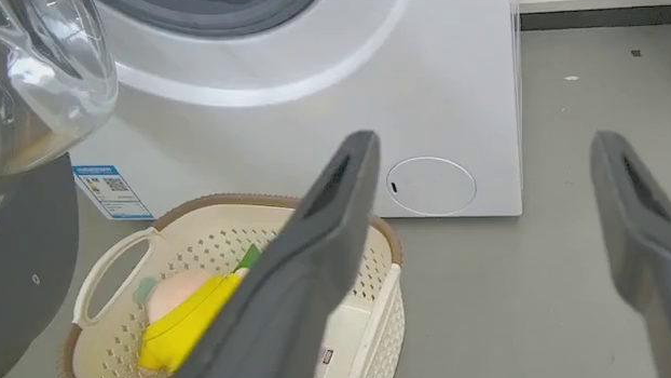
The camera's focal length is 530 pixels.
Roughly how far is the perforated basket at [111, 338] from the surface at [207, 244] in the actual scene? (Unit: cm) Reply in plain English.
The perforated basket at [111, 338] and the surface at [207, 244] sit about 13.2 cm from each other.

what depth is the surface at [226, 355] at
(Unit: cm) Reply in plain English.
The surface at [226, 355] sits 7.2 cm from the camera.

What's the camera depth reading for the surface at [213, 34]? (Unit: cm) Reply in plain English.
The camera's distance to the surface at [213, 34] comes out to 60.3 cm.

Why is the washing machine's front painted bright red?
The washing machine's front isn't red; it is a white or silvery colour.

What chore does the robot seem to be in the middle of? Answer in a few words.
Handling laundry at a washing machine

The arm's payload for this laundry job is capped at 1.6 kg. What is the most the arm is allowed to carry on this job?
The arm is allowed to carry at most 1.6 kg.

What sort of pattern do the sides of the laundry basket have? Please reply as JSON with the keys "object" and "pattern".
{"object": "laundry basket", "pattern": "rows of small holes"}

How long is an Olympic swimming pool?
An Olympic swimming pool is 50 metres long.

